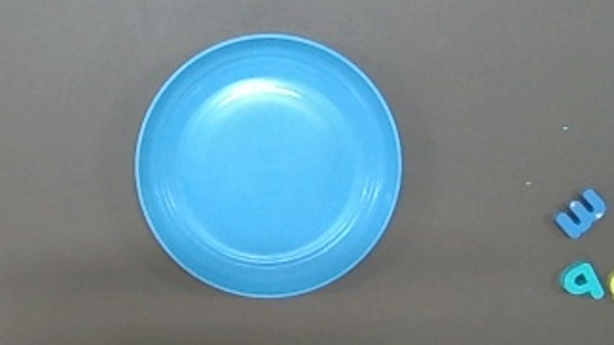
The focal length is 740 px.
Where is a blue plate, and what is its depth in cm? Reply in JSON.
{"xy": [268, 152], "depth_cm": 56.2}
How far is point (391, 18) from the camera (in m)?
0.560
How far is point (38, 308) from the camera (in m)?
0.582
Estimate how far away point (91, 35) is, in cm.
56.5
